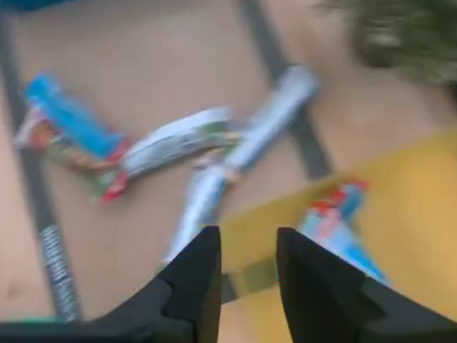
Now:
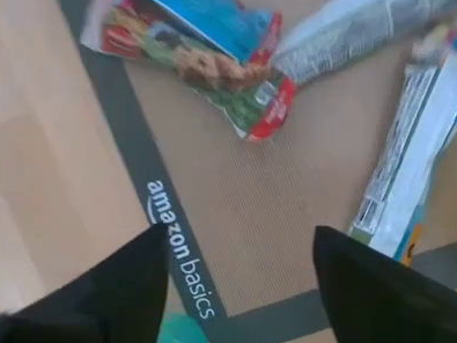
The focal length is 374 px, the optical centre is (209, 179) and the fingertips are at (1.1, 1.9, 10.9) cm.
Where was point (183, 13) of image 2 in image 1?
[72, 132]
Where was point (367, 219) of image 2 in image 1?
[166, 253]
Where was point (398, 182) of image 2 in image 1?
[180, 231]
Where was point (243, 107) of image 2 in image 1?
[97, 183]
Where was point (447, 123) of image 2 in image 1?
[207, 201]
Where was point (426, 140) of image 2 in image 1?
[195, 209]
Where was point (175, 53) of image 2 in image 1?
[65, 152]
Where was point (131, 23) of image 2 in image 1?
[45, 134]
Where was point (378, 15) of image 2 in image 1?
[172, 143]
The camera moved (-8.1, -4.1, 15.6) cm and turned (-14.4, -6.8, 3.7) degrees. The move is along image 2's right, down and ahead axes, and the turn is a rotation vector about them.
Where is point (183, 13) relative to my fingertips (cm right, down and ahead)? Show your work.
Match in image 1: (72, 132)
Lens distortion: small
With the camera's turn undone = (72, 132) rotated by (14.4, 6.8, -3.7) degrees = (108, 43)
Shift in x = 108 - 183 = -75 px
Pixels from centre = 108 - 209 = -101 px
Depth = (focal length * move right - pixels from centre * move ahead) / shift = (374 * (-8.1) - (-101) * 15.6) / (-75) = (-3029.4 - (-1575.6)) / (-75) = -1453.8 / (-75) = 19.4 cm
Right of the camera = (x - centre x) * depth / focal length = (183 - 209) * 19.4 / 374 = -1.3 cm
Down from the camera = (y - centre y) * depth / focal length = (13 - 179) * 19.4 / 374 = -8.6 cm
From the fingertips = (right, down, depth) - fingertips = (-1.3, -8.6, 19.4) - (1.1, 1.9, 10.9) = (-2.4, -10.5, 8.5) cm
Would the fingertips close on that exact spot? no
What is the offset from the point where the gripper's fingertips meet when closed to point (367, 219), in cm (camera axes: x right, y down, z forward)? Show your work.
Match in image 1: (166, 253)
Lens distortion: small
With the camera's turn undone = (166, 253) rotated by (14.4, 6.8, -3.7) degrees = (213, 159)
Shift in x = 213 - 367 = -154 px
Pixels from centre = 213 - 209 = 4 px
Depth = (focal length * move right - pixels from centre * move ahead) / shift = (374 * (-8.1) - 4 * 15.6) / (-154) = (-3029.4 - 62.4) / (-154) = -3091.8 / (-154) = 20.1 cm
Right of the camera = (x - centre x) * depth / focal length = (367 - 209) * 20.1 / 374 = 8.5 cm
Down from the camera = (y - centre y) * depth / focal length = (219 - 179) * 20.1 / 374 = 2.1 cm
From the fingertips = (right, down, depth) - fingertips = (8.5, 2.1, 20.1) - (1.1, 1.9, 10.9) = (7.4, 0.2, 9.2) cm
Would the fingertips close on that exact spot? no
